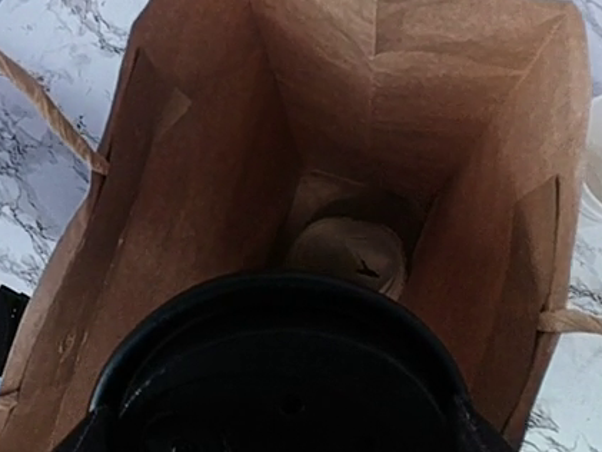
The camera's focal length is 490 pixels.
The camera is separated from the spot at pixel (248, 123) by 23 cm.
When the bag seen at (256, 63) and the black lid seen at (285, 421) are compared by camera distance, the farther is the bag.
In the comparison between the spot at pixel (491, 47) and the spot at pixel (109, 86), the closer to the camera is the spot at pixel (491, 47).
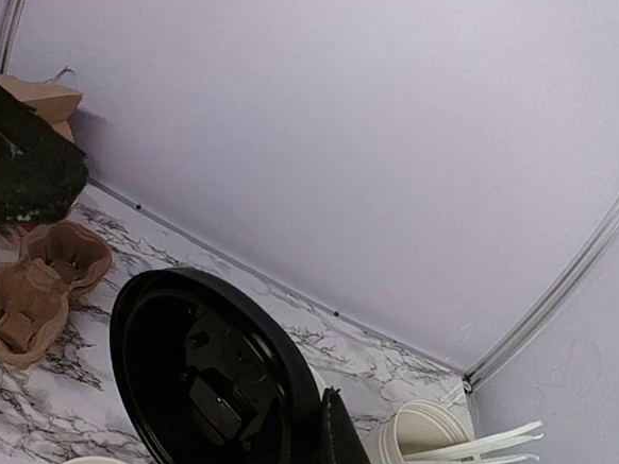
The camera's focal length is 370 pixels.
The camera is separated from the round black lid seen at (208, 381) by 12 cm.
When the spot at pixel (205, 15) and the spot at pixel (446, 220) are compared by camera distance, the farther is the spot at pixel (446, 220).
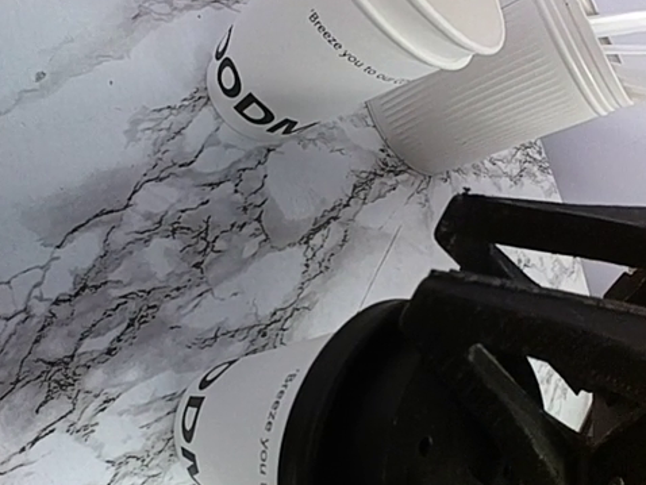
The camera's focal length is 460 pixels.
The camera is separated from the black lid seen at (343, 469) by 8 cm.
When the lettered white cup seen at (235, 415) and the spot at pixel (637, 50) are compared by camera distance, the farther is the spot at pixel (637, 50).
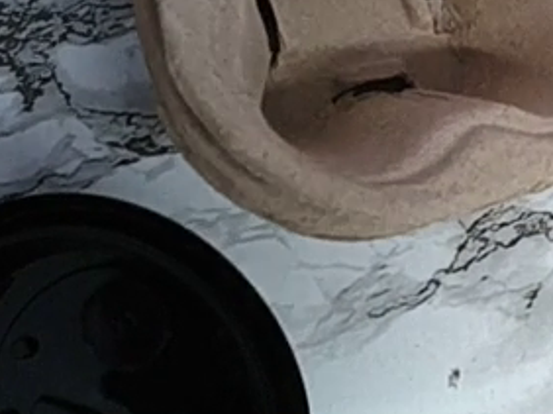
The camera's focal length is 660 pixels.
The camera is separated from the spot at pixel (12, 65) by 16 cm.
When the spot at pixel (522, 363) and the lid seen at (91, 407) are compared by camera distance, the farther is the spot at pixel (522, 363).
